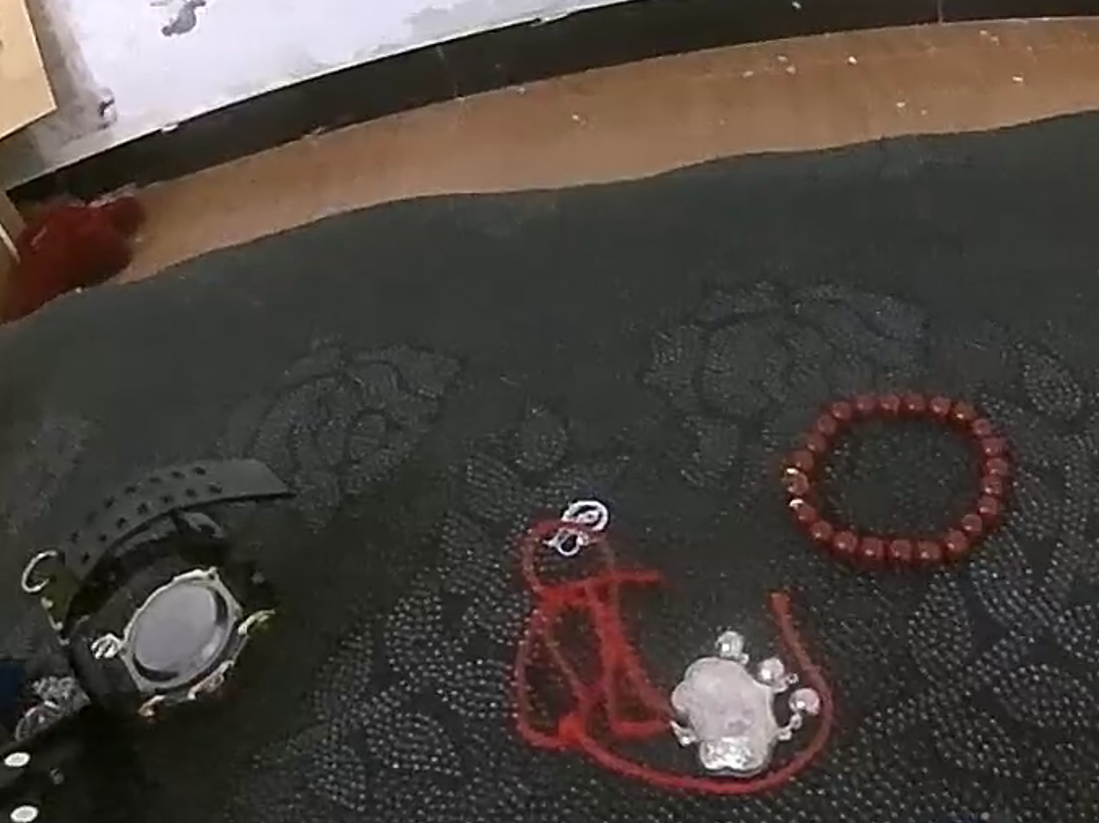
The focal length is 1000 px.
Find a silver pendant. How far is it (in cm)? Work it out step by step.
Location: (736, 715)
Opposite edges: (695, 751), (780, 660)
Size in the image = √((780 - 695)² + (751 - 660)²) = 125 px
Physical size ≈ 3.2 cm
Distance = focal length · physical size / size in the image = 1000 · 3.2 / 125 = 25.6 cm
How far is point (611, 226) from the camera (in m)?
0.387
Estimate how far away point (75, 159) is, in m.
1.650
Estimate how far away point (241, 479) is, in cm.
28.0
